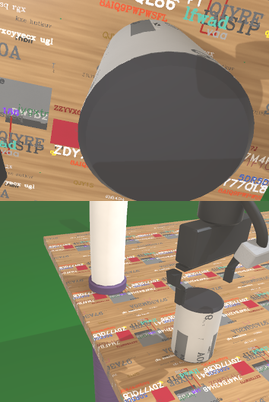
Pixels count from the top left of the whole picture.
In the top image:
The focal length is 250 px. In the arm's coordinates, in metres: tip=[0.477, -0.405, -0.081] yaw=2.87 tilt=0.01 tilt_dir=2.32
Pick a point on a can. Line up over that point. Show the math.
Can: pixel (162, 118)
Going straight down, the gripper lands at: (147, 143)
Error right in the picture ~ 0.006 m
Error up in the picture ~ 0.011 m
Picture right, in the arm's axes = (cos(yaw), sin(yaw)) = (cos(2.87), sin(2.87)) = (-0.963, 0.268)
Picture up, in the arm's axes = (-sin(yaw), cos(yaw)) = (-0.268, -0.963)
Move = error right * picture right + error up * picture up = 0.006 * (-0.963, 0.268) + 0.011 * (-0.268, -0.963) = (-0.009, -0.009) m
New position = tip + move = (0.477, -0.405) + (-0.009, -0.009) = (0.468, -0.414) m
Distance to move = sqrt((-0.009)**2 + (-0.009)**2) = 0.013 m
Lined up already (within 0.02 m)? 0.013 < 0.02, so yes
